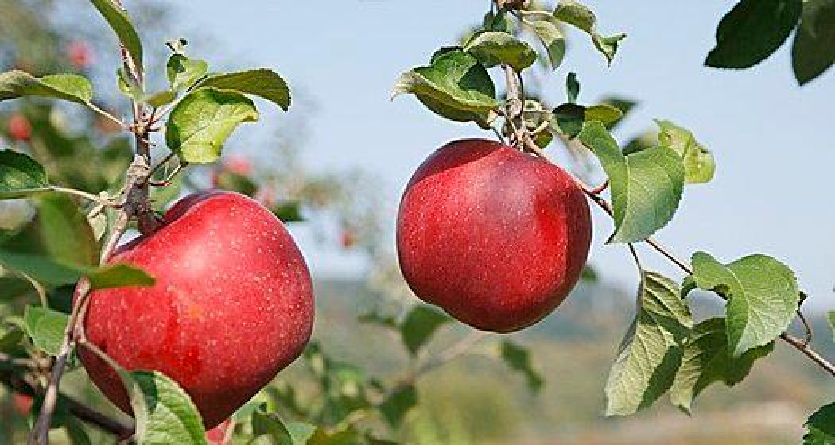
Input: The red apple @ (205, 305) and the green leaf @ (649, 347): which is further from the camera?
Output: the green leaf
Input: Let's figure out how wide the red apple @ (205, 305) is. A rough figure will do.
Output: ~9 centimetres
